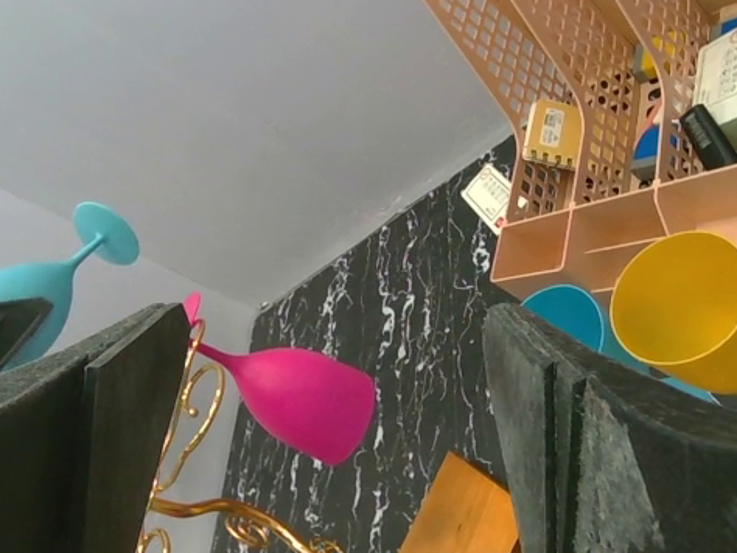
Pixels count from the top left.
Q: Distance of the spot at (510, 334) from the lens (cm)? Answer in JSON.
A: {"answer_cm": 13.0}
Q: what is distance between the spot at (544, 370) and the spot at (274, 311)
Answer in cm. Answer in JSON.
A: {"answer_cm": 107.4}
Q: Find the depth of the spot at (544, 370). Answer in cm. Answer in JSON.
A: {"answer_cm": 10.7}
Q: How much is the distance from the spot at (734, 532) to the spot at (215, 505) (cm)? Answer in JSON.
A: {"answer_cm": 44.5}
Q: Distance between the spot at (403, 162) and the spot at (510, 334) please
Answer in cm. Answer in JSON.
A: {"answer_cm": 80.6}
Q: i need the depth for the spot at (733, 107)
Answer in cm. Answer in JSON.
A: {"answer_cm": 49.6}
